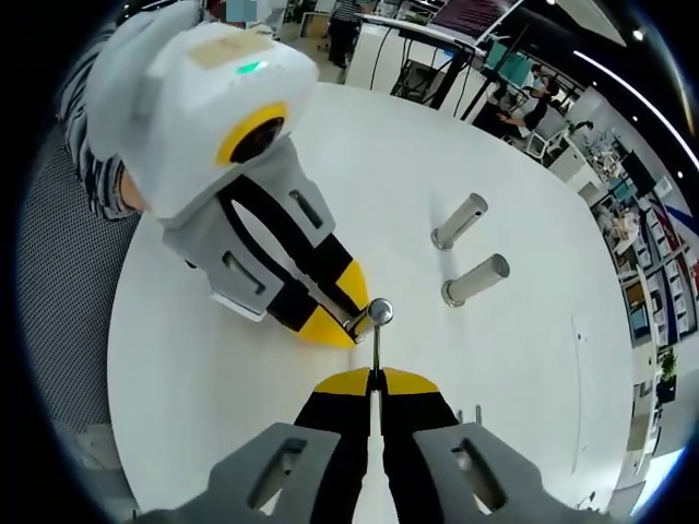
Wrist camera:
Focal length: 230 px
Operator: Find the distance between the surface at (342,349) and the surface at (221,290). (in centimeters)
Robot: About 9.4 cm.
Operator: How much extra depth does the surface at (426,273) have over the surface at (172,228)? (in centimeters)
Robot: About 12.8 cm.
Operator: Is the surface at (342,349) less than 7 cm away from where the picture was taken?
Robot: No.
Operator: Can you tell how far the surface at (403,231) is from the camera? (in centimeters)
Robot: About 21.6 cm.
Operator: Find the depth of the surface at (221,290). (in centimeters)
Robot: About 9.2 cm.
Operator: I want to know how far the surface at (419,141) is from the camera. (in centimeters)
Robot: About 30.4 cm.
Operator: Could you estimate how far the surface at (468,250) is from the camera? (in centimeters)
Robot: About 23.0 cm.
